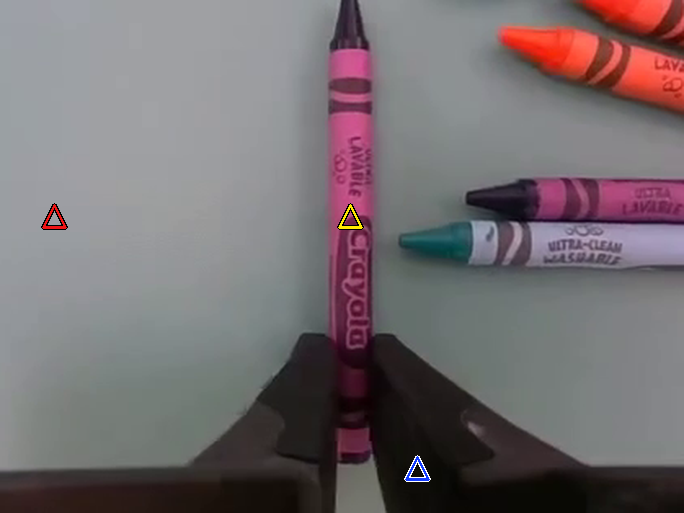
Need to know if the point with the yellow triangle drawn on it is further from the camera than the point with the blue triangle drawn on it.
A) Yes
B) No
A)
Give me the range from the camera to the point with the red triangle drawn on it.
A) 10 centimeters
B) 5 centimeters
A)
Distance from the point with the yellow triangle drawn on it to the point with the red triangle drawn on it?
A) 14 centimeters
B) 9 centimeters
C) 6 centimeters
C)
